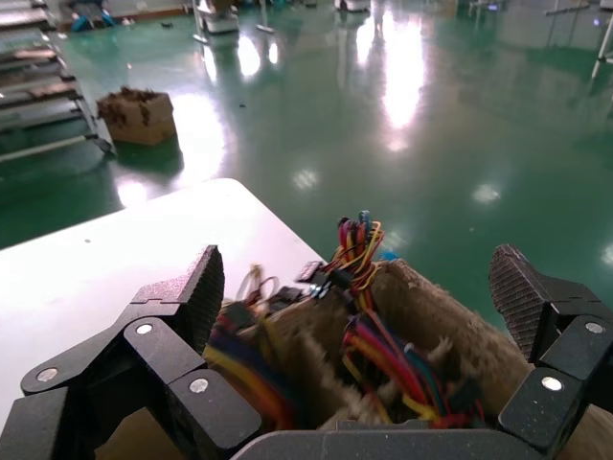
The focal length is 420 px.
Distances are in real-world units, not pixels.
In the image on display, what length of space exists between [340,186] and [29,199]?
165.5cm

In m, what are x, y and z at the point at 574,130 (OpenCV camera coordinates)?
(1.841, -0.683, 2.771)

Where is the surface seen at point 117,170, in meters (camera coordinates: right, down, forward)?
(-1.104, -0.351, 2.498)

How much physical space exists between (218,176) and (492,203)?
149.3 centimetres

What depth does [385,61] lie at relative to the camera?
410.1 centimetres

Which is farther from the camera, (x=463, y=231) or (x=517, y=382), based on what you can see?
(x=463, y=231)

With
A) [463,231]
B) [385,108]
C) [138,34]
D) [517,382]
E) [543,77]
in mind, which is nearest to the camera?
[517,382]

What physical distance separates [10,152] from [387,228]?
241.8 centimetres

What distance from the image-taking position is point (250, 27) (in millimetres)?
5424

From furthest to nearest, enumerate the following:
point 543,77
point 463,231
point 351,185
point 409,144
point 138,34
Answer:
point 138,34, point 543,77, point 409,144, point 351,185, point 463,231

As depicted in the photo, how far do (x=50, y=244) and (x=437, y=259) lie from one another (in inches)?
56.14

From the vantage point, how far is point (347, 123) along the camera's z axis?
295.2cm

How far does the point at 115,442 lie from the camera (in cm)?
27.1

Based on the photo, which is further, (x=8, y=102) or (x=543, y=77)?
(x=543, y=77)

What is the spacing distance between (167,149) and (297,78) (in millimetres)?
1592

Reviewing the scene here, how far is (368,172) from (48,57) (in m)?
2.297

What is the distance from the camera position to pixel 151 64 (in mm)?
4239

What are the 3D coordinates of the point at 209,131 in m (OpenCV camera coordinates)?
(-0.662, -0.674, 2.906)

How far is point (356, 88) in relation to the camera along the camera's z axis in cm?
352.7

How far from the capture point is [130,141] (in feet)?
8.957

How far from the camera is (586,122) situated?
287.8cm

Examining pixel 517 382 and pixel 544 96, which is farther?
pixel 544 96

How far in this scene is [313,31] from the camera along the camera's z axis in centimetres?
522.1
